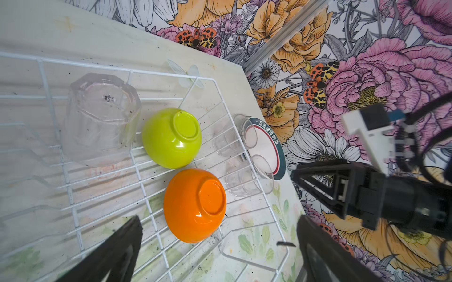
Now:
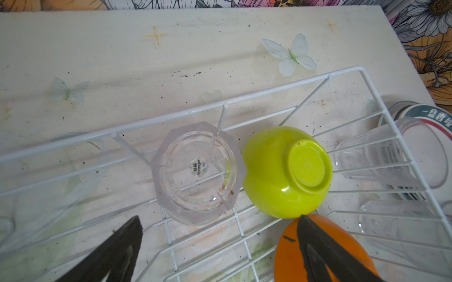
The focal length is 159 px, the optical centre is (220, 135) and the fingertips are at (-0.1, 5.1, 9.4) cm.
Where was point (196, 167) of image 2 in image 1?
[106, 98]
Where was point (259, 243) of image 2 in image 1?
[154, 189]
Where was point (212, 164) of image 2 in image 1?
[118, 100]
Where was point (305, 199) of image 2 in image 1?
[184, 145]
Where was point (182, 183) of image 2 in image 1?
[94, 103]
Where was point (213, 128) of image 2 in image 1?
[121, 81]
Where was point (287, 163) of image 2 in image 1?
[172, 122]
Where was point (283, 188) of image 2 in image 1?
[171, 140]
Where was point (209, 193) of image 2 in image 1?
[115, 113]
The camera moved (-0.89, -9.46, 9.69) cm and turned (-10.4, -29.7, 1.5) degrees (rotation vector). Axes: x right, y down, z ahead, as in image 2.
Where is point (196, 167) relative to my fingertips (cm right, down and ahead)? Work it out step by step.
Match in image 1: (106, 98)
Lens distortion: small
Without the rotation = (106, 98) rotated by (10.4, 29.7, -1.5) degrees = (200, 77)
Parallax in y = 77 − 167 = -90 px
Pixels from centre = 77 − 135 = -58 px
Depth = (focal length × move down − pixels from centre × move ahead) / parallax = (159 × (-9.46) − (-58) × 9.69) / (-90) = (-1504.14 − (-562.02)) / (-90) = -942.12 / (-90) = 10.5 cm
Right of the camera ≈ -1.6 cm
Down from the camera ≈ 1.9 cm
Offset = (right, down, depth) − fingertips = (-1.6, 1.9, 10.5) − (-0.1, 5.1, 9.4) = (-1.5, -3.2, 1.1) cm
Would closing now pinch that exact spot? no
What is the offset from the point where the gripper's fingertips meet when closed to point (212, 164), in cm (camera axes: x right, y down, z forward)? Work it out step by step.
Match in image 1: (118, 100)
Lens distortion: small
Without the rotation = (118, 100) rotated by (10.4, 29.7, -1.5) degrees = (208, 78)
Parallax in y = 78 − 164 = -86 px
Pixels from centre = 78 − 135 = -57 px
Depth = (focal length × move down − pixels from centre × move ahead) / parallax = (159 × (-9.46) − (-57) × 9.69) / (-86) = (-1504.14 − (-552.33)) / (-86) = -951.81 / (-86) = 11.1 cm
Right of the camera = (x − centre x) × depth / focal length = (212 − 220) × 11.1 / 159 = -0.6 cm
Down from the camera = (y − centre y) × depth / focal length = (164 − 135) × 11.1 / 159 = 2.0 cm
Offset = (right, down, depth) − fingertips = (-0.6, 2.0, 11.1) − (-0.1, 5.1, 9.4) = (-0.5, -3.1, 1.7) cm
Would closing now pinch that exact spot? no
